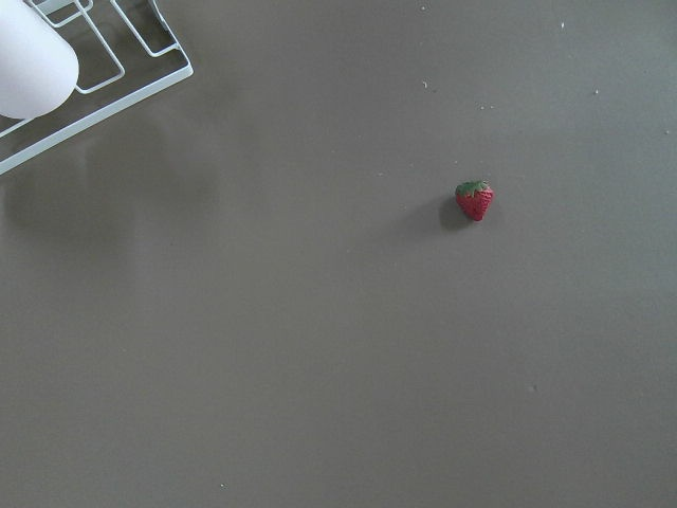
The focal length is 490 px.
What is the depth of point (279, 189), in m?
0.45
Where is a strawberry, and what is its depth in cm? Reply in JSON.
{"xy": [473, 196], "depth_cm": 43.6}
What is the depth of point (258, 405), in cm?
41.3
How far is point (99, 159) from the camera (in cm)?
44.8
